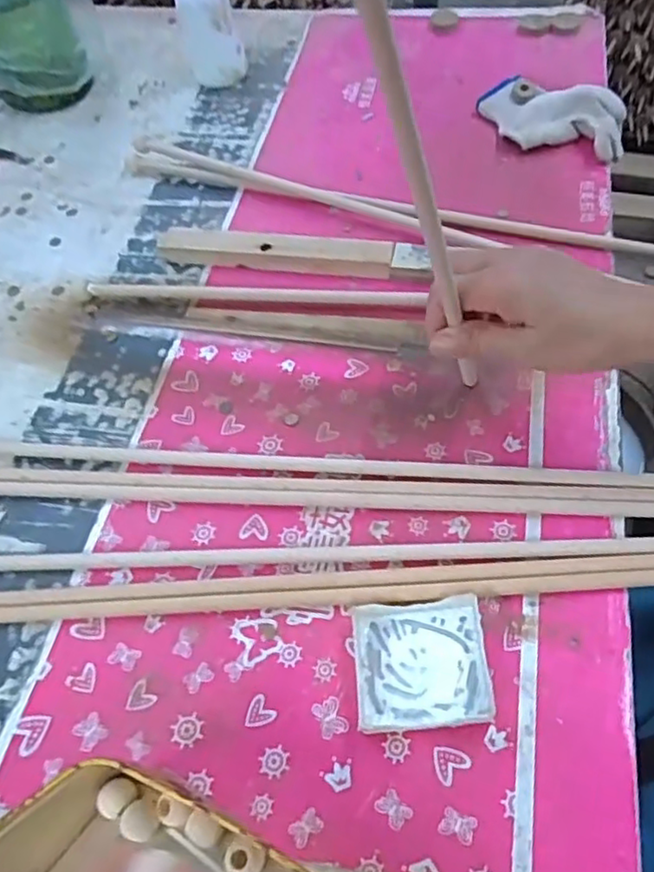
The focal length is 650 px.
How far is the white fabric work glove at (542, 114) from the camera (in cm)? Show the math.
Edge pixels: (476, 104), (623, 126)
True size ≈ 15.0 cm
Size in the image = √((623 − 476)² + (126 − 104)²) = 149 px
Depth = focal length × true size ÷ size in the image = 650 × 15.0 ÷ 149 = 65.4 cm
